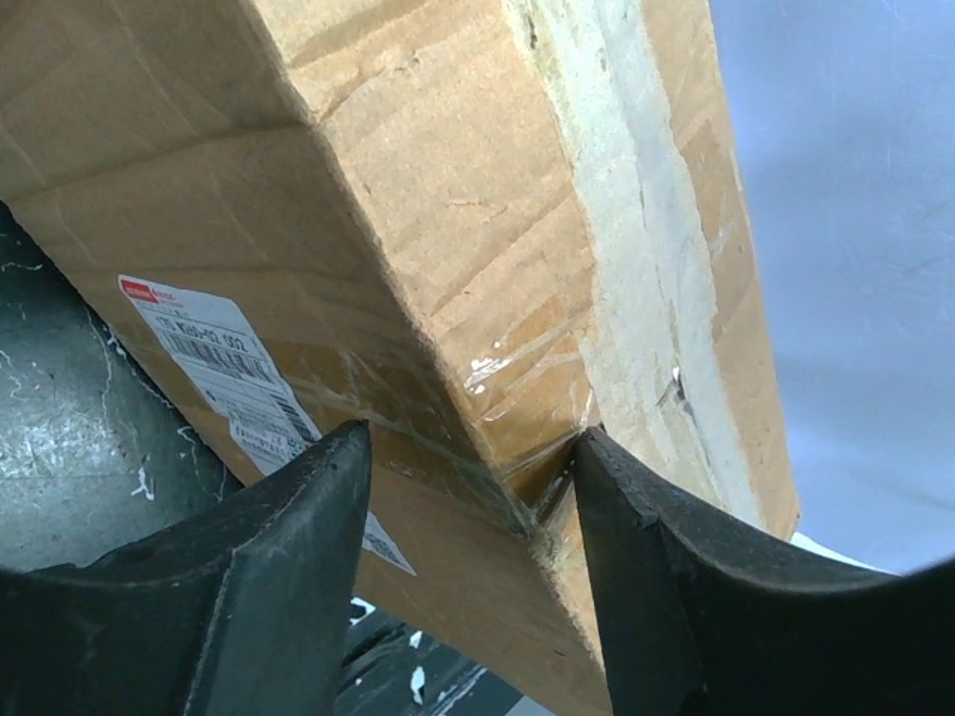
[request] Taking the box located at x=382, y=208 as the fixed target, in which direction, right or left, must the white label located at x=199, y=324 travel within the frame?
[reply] Right
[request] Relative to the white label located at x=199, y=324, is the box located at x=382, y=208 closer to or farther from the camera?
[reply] Closer
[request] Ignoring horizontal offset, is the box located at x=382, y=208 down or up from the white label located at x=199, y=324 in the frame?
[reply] Up
